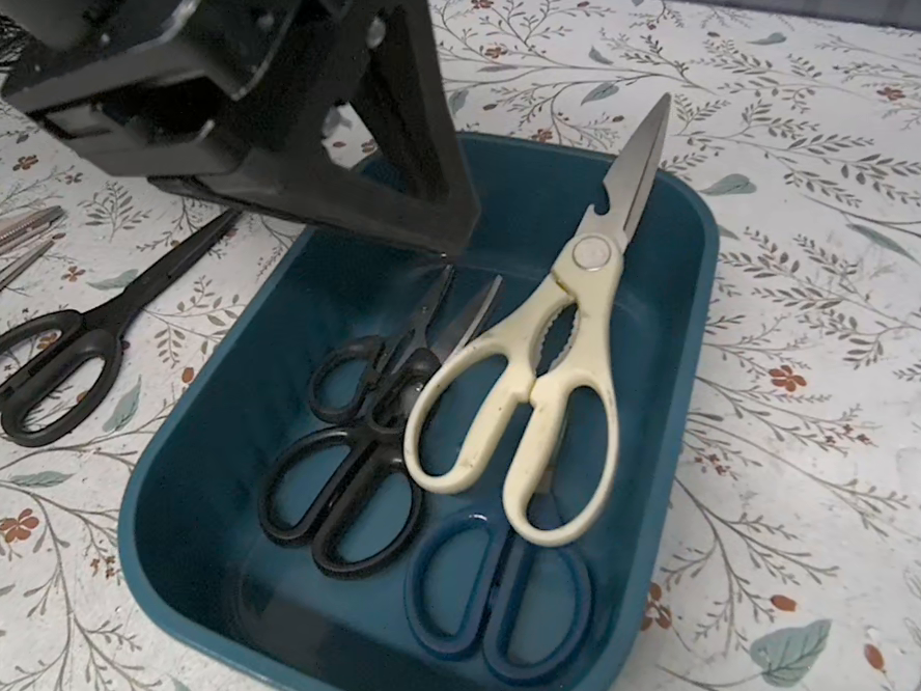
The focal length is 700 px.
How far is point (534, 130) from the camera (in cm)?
45.5
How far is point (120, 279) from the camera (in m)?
0.399
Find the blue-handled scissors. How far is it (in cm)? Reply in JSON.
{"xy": [497, 592], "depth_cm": 25.8}
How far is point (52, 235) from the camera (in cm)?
42.9
